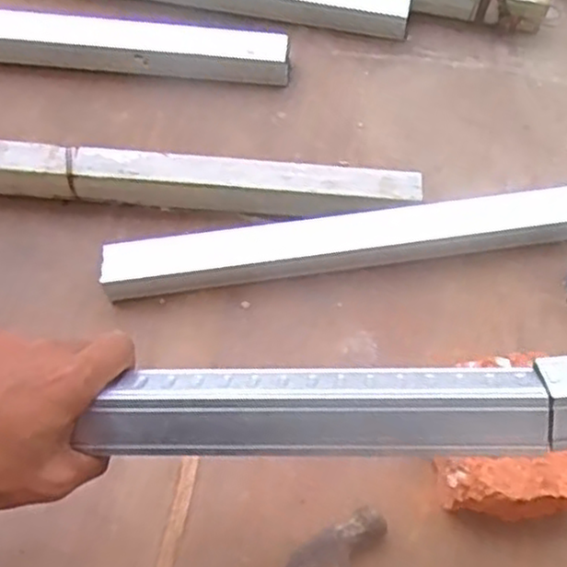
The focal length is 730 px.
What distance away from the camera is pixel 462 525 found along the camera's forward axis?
0.534m

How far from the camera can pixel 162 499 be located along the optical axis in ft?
1.801

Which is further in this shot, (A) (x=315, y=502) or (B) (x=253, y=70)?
(B) (x=253, y=70)

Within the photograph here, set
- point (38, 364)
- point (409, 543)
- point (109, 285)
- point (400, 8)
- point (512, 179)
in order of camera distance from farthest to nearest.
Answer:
1. point (400, 8)
2. point (512, 179)
3. point (109, 285)
4. point (409, 543)
5. point (38, 364)

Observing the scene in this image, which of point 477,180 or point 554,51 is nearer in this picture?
point 477,180

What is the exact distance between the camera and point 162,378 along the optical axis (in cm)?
40.4

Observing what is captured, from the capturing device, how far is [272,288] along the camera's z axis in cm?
62.9

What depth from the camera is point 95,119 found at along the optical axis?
0.716m

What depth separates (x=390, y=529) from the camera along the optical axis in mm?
530

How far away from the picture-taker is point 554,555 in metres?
0.518

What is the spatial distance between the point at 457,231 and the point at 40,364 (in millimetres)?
377

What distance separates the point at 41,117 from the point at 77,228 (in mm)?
128

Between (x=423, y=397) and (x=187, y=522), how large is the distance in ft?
0.838

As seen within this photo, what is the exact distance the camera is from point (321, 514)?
1.783 ft

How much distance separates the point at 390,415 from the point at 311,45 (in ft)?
1.638

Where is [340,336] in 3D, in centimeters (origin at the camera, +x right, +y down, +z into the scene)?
(4.8, 4.5, 61.5)

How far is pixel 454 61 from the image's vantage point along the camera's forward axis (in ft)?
2.476

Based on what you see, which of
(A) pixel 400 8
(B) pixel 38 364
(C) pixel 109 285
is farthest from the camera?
(A) pixel 400 8

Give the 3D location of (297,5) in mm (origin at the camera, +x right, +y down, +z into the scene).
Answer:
(15, -289, 759)

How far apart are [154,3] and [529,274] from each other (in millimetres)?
499

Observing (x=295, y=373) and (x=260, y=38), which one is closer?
(x=295, y=373)

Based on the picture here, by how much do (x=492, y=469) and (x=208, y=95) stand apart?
0.449 m

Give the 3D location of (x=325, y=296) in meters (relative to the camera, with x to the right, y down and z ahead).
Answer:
(0.036, 0.012, 0.629)
